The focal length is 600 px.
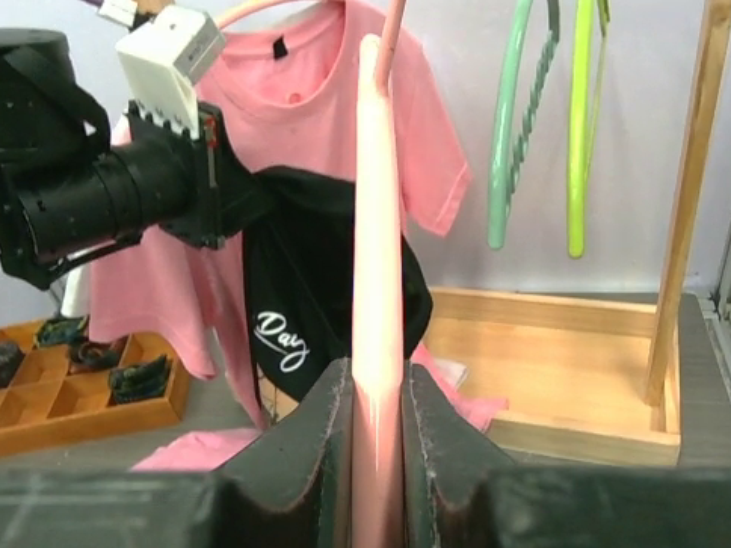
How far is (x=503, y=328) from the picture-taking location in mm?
864

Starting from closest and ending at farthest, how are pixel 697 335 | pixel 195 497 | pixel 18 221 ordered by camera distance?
1. pixel 195 497
2. pixel 18 221
3. pixel 697 335

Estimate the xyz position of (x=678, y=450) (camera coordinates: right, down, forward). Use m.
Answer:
(0.332, 0.187, 0.604)

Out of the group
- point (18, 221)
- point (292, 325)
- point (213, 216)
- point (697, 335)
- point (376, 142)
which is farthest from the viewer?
point (697, 335)

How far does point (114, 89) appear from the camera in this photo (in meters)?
0.922

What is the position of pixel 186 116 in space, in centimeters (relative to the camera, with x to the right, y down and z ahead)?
(-11.3, -9.9, 38.3)

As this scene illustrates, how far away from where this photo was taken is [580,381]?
75.6 centimetres

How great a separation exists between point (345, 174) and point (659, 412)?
0.458 meters

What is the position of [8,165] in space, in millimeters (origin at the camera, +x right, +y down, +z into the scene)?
(-191, -58, 323)

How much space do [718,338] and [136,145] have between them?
2.563ft

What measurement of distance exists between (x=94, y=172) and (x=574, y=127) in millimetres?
298

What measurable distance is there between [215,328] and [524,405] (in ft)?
1.296

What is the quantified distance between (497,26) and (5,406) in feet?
2.784

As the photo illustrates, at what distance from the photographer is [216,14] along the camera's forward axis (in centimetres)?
82.2

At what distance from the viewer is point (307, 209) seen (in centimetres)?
47.9

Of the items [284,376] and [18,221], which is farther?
[284,376]

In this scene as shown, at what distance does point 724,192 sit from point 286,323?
25.88 inches

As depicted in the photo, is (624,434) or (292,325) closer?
(292,325)

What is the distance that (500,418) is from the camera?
67.3 cm

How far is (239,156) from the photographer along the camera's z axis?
0.573 metres

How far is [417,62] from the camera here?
0.701m

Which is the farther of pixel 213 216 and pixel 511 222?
pixel 511 222

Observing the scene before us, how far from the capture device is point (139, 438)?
810 millimetres
